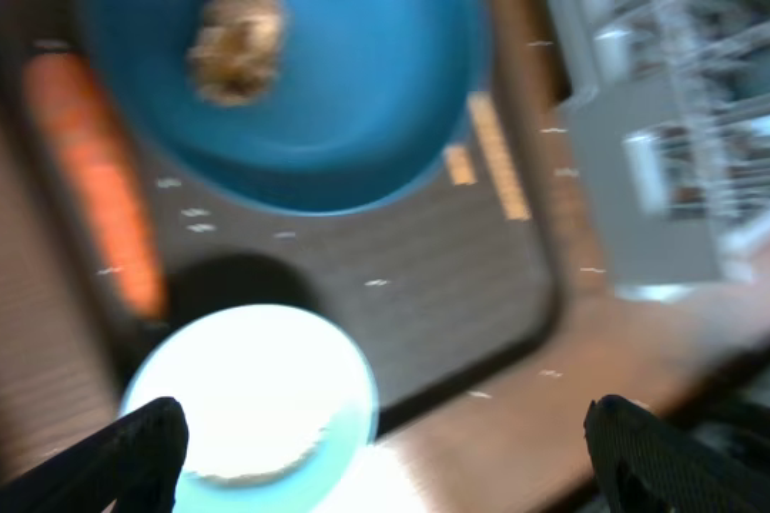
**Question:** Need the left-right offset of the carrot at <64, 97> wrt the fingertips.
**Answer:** 15 centimeters to the left

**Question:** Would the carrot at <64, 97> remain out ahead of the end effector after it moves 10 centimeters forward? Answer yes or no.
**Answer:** yes

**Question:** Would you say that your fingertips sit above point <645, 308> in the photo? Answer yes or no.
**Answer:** no

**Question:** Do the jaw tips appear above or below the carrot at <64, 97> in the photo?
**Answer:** below

